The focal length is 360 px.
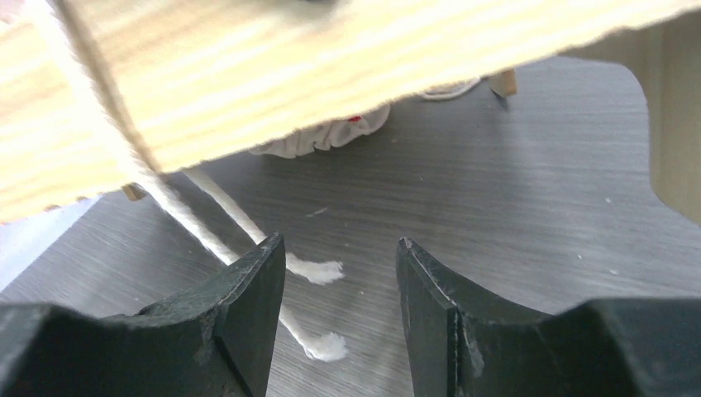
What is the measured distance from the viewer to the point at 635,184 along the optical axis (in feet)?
0.908

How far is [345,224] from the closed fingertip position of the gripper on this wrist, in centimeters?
20.7

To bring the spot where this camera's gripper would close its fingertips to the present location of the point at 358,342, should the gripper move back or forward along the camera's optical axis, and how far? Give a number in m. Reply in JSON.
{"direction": "forward", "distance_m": 0.121}

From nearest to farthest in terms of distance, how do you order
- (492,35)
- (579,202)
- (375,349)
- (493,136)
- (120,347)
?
(120,347)
(492,35)
(375,349)
(579,202)
(493,136)

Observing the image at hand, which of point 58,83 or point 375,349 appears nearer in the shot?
point 58,83

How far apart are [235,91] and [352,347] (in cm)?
22.7

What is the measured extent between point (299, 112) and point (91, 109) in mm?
58

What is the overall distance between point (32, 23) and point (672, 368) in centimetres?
13.8

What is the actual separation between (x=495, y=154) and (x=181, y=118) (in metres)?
0.316

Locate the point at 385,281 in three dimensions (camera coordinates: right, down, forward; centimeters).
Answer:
(3.3, 6.5, 29.8)

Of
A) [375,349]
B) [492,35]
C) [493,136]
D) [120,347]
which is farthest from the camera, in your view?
[493,136]

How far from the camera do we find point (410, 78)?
0.286ft

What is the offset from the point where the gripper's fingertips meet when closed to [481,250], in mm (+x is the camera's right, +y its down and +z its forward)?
(111, 20, 136)

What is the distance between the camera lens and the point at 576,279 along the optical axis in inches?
9.66

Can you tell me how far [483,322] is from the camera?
0.197 ft

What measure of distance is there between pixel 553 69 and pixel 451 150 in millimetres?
161

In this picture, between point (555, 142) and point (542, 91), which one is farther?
point (542, 91)

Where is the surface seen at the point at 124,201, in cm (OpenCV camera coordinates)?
(-34.8, -0.2, 55.7)

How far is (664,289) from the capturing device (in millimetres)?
223

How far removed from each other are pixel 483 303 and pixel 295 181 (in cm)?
36.7

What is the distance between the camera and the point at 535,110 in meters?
0.369

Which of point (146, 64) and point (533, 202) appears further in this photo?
point (533, 202)

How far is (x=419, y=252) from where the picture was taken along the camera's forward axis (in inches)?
4.78

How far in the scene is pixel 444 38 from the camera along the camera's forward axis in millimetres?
81

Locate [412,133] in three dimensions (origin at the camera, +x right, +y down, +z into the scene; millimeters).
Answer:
(77, -80, 414)

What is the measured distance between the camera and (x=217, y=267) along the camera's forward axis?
1.252 ft

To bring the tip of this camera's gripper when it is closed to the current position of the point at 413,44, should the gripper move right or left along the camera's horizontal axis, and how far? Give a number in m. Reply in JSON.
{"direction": "right", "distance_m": 0.019}
